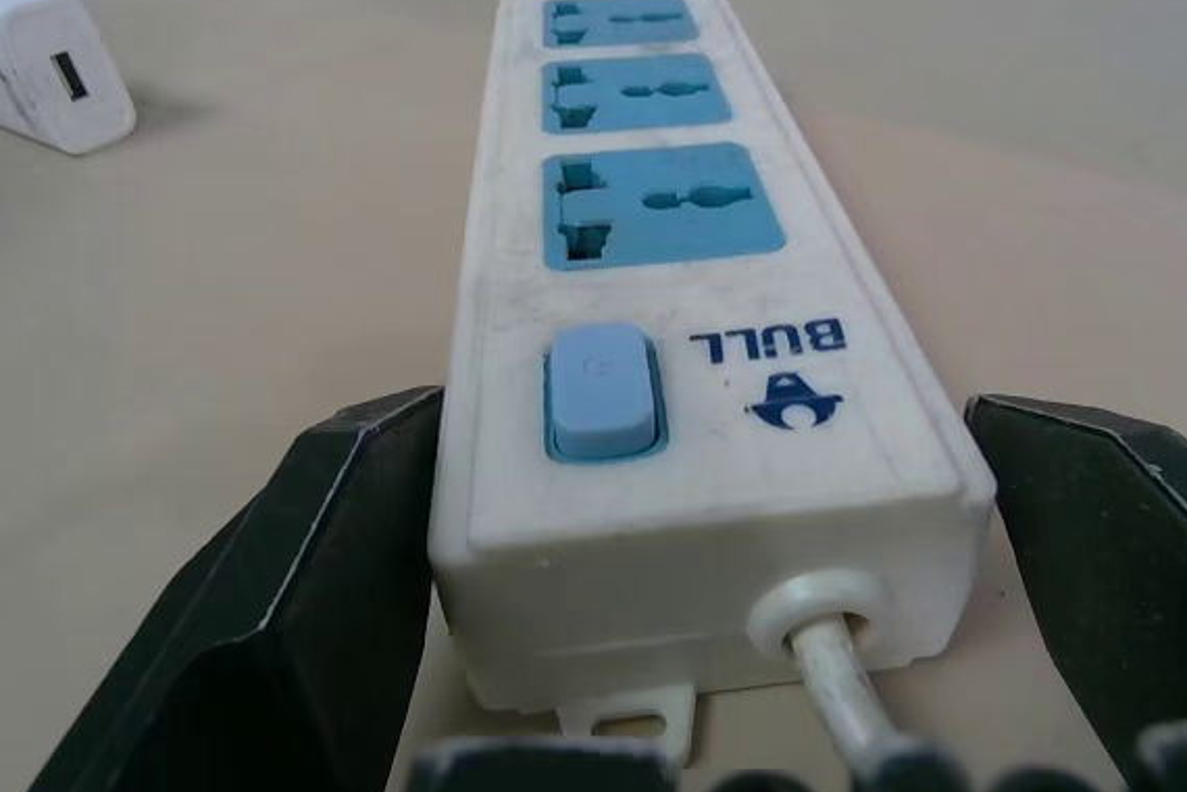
I'd like the distance from the camera to the strip. Answer in millimeters.

101

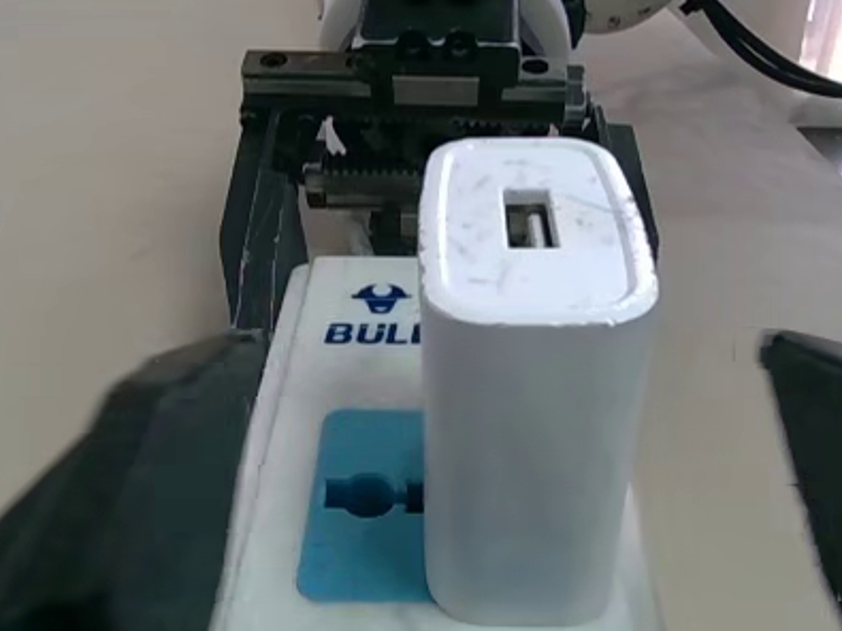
I'd like the distance from the camera to the charger. Answer in millimeters.

81

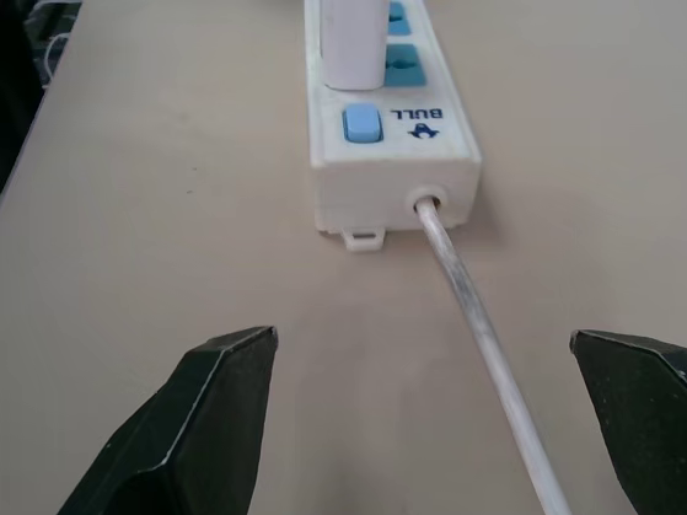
I'd like the distance from the camera to the switch. Answer in millimeters.

173

